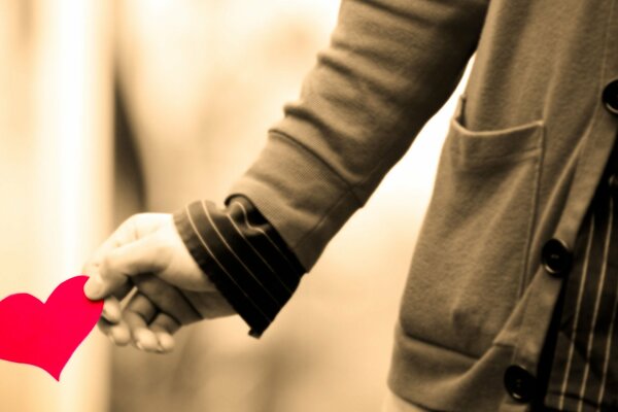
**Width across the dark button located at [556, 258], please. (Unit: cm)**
2.5 centimeters

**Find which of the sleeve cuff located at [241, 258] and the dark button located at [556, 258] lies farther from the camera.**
the sleeve cuff

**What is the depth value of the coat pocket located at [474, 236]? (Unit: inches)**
39.2 inches

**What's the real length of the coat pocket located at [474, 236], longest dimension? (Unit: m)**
0.159 meters

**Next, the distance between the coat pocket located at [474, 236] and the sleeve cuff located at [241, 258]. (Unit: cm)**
20.6 centimeters

